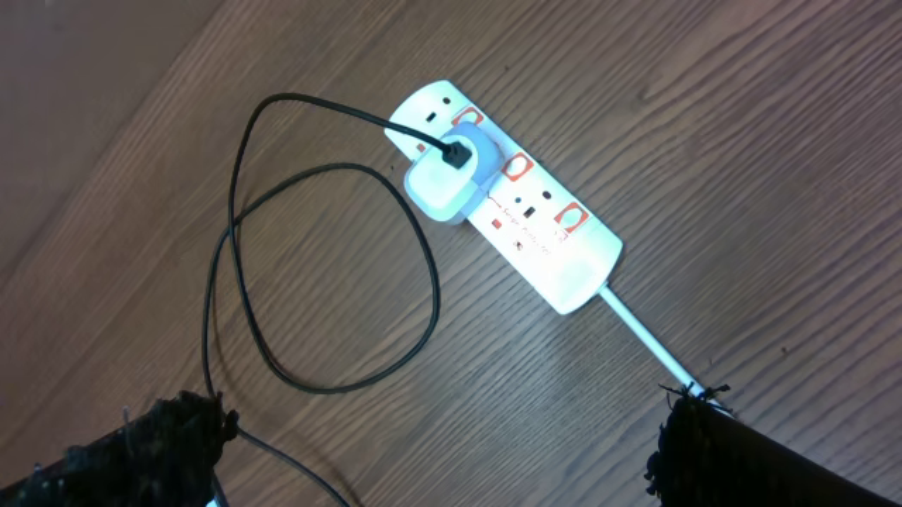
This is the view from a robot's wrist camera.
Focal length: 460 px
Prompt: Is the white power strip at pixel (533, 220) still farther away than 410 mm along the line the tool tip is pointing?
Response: nope

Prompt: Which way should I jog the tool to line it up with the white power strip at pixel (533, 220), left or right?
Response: right

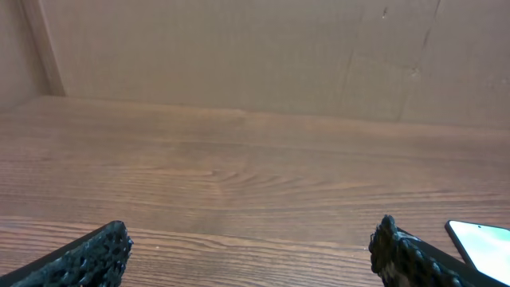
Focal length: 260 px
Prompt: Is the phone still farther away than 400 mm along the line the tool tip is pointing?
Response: nope

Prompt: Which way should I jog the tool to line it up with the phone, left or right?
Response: right

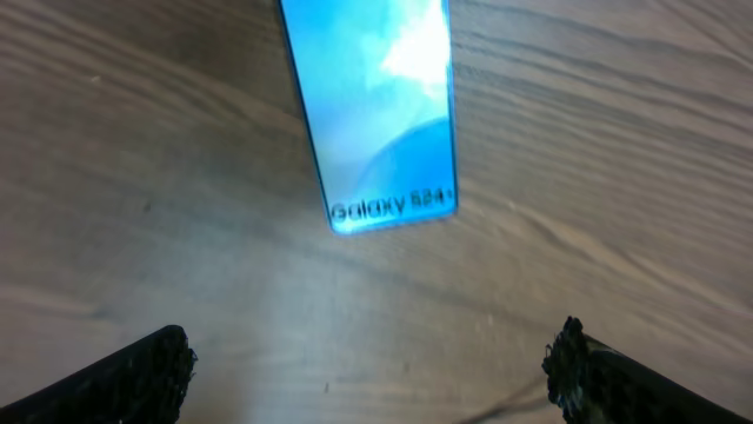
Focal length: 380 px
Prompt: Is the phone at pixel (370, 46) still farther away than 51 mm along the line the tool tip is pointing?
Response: yep

